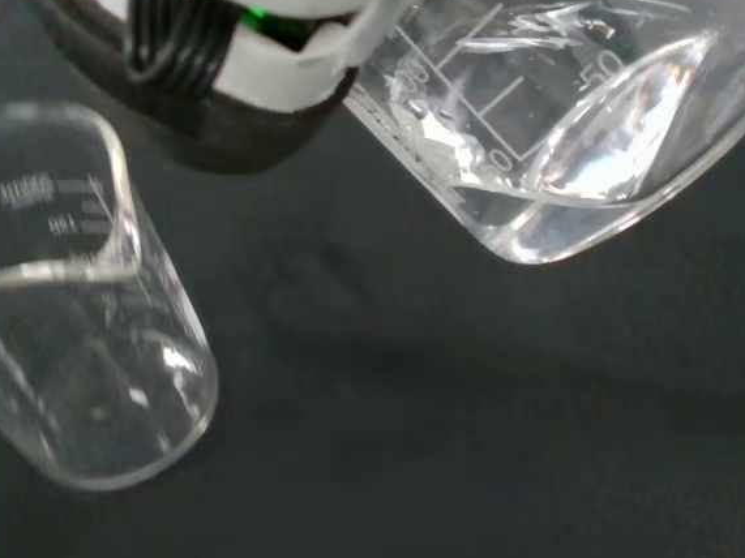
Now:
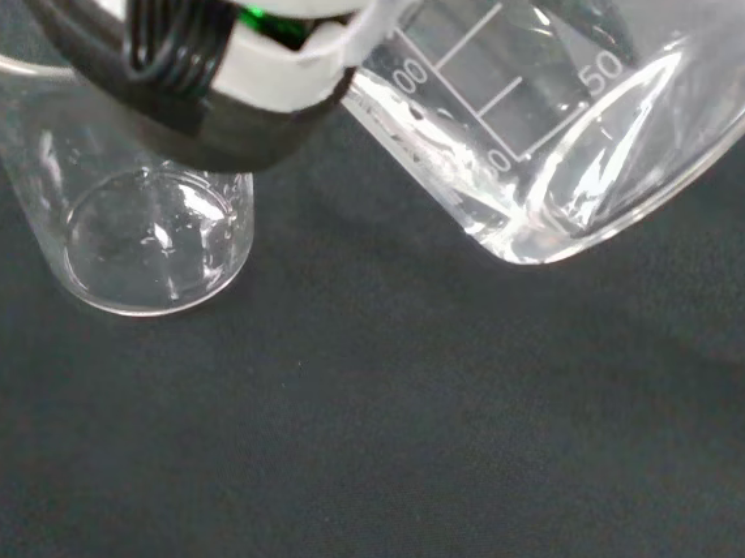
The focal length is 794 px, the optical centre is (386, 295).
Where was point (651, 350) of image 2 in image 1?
[637, 402]
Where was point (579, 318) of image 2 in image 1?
[557, 386]
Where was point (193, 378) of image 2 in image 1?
[179, 535]
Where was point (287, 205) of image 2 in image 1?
[251, 340]
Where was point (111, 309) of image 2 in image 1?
[93, 483]
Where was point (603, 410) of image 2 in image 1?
[598, 476]
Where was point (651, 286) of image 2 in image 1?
[625, 336]
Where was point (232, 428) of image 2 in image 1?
out of view
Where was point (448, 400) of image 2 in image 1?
[436, 502]
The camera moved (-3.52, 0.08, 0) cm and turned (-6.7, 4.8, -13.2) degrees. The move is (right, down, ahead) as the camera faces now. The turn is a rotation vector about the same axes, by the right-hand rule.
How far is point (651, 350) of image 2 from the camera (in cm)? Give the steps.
Same point in image 1: (637, 402)
Lens distortion: small
Corrected for the turn = (637, 402) rotated by (6.7, -4.8, 13.2) degrees = (544, 353)
Parallax in x = 544 - 651 = -107 px
Pixels from centre = 544 - 386 = 158 px
Depth = (focal length * move right - pixels from centre * move ahead) / parallax = (794 * (-3.52) - 158 * 0) / (-107) = (-2794.88 - 0) / (-107) = -2794.88 / (-107) = 26.1 cm
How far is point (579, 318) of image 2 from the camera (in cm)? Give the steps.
Same point in image 1: (557, 386)
Lens distortion: small
Corrected for the turn = (557, 386) rotated by (6.7, -4.8, 13.2) degrees = (474, 321)
Parallax in x = 474 - 579 = -105 px
Pixels from centre = 474 - 386 = 88 px
Depth = (focal length * move right - pixels from centre * move ahead) / parallax = (794 * (-3.52) - 88 * 0) / (-105) = (-2794.88 - 0) / (-105) = -2794.88 / (-105) = 26.6 cm
